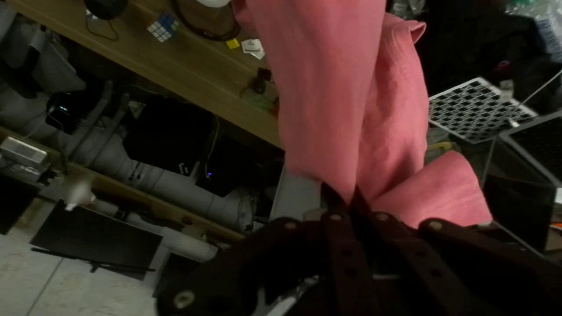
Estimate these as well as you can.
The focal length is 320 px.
- Can you confirm whether the black speaker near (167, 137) is wider than 1 meter?
- no
- Seen from the wrist camera, is moving the black speaker toward the smoother pink cloth near (338, 45) a move to the right or to the left?
- right
- Relative to the smoother pink cloth near (338, 45), is the black speaker closer to or farther from the camera?
- farther
